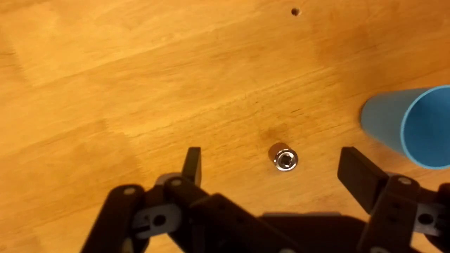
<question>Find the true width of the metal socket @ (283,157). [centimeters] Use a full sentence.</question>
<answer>The real-world width of the metal socket @ (283,157) is close to 2.4 cm.</answer>
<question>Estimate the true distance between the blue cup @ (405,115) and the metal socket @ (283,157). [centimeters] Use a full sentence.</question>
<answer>Taking depth into account, the blue cup @ (405,115) and the metal socket @ (283,157) are 11.5 cm apart.</answer>
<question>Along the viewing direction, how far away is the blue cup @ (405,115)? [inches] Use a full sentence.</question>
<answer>Seen from the camera, the blue cup @ (405,115) lies at a depth of 8.7 in.</answer>
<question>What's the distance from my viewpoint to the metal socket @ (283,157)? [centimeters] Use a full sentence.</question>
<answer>From the viewpoint of this photo, the metal socket @ (283,157) is 27.5 cm away.</answer>
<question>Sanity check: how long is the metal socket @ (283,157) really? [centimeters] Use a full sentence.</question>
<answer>The overall length of the metal socket @ (283,157) works out to 3.5 cm.</answer>
